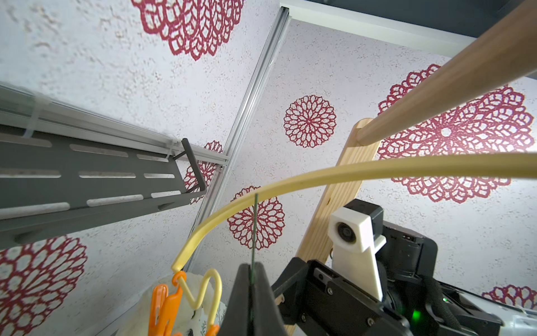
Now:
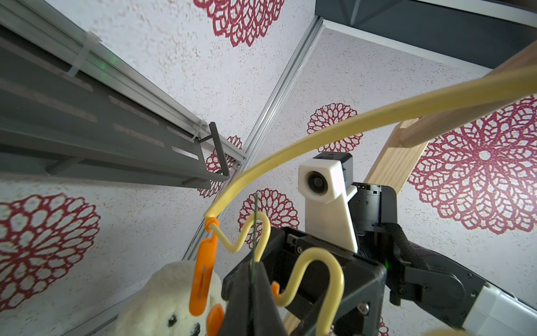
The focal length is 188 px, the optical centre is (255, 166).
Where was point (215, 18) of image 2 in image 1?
[170, 40]
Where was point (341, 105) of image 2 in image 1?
[314, 97]
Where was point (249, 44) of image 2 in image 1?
[212, 53]
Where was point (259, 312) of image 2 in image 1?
on the gripper
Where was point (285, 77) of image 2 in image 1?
[257, 74]
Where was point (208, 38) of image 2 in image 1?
[166, 60]
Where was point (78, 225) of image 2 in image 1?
[65, 259]
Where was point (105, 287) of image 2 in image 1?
[103, 306]
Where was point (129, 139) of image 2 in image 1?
[97, 183]
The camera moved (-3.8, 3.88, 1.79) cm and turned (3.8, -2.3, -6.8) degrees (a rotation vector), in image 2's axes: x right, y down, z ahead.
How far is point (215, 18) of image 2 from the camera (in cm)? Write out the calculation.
Same point in image 1: (170, 40)
Lens distortion: small, but non-square pixels can throw off triangulation
Depth by eye: about 31.4 cm
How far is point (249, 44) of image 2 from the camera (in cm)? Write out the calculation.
Same point in image 1: (212, 53)
Lens distortion: small, but non-square pixels can throw off triangulation
Depth by eye: about 41.9 cm
